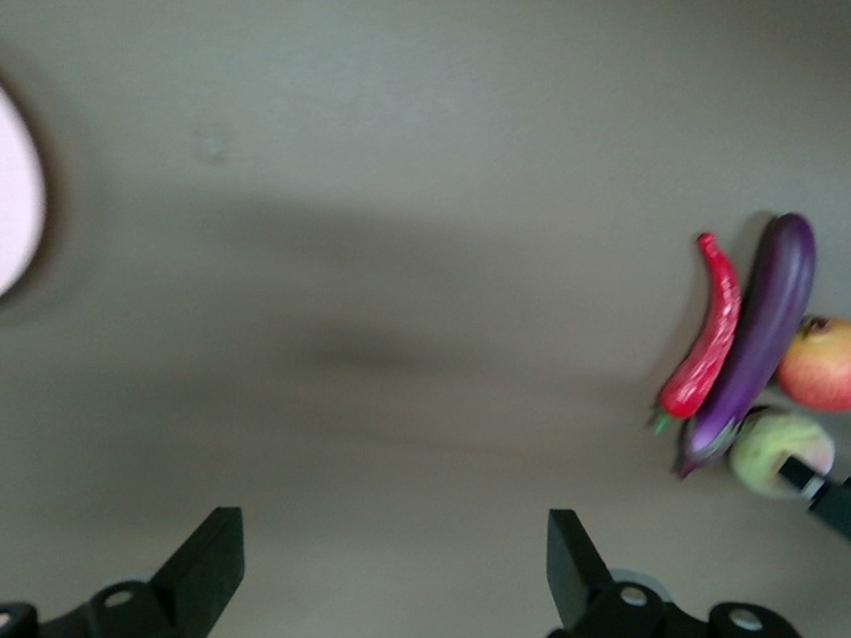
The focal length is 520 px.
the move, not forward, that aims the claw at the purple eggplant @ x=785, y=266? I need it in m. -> Right 0.295 metres / up 0.087 metres
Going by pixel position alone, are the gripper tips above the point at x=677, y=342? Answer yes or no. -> No
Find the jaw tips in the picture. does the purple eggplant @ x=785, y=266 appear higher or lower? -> Higher
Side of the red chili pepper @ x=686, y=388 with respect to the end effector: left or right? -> Right
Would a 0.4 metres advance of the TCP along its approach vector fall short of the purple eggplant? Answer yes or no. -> No
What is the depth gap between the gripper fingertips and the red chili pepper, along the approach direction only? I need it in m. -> 0.275 metres
